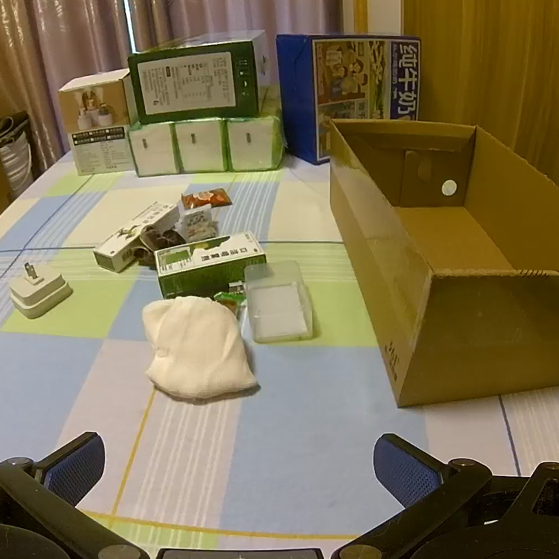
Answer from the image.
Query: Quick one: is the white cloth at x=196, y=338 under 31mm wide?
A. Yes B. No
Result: B
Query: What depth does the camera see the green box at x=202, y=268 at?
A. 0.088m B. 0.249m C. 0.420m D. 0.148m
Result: C
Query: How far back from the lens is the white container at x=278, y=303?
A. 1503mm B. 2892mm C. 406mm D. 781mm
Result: C
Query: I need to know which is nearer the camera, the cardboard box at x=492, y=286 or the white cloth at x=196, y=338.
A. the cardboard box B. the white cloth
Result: A
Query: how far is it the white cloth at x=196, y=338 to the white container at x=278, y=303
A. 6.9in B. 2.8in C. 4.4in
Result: C
